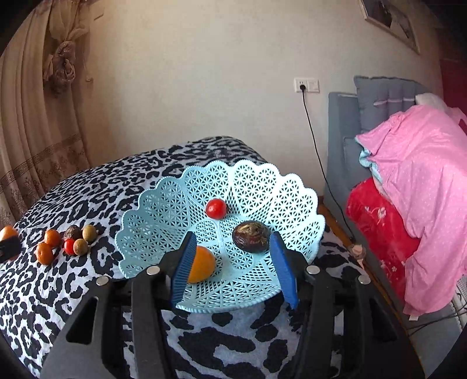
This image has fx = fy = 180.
Which one is farther, camera-wise: the dark fruit at (250, 236) or the orange at (203, 267)? Tell me briefly. I think the dark fruit.
What's the tomato at (216, 207)'s width? Tell me briefly. 2.8 centimetres wide.
